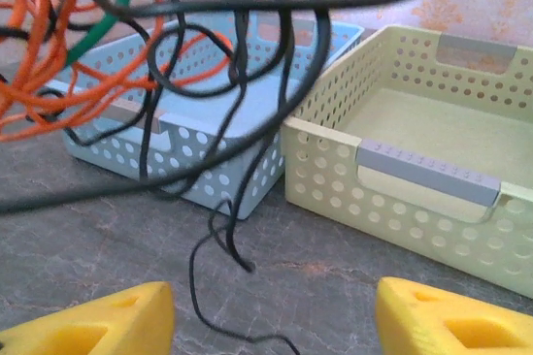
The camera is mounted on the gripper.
| required lateral move for the yellow basket at (387, 128) | right |
| the blue basket at (186, 122) distance from fingertips | 170 millimeters |
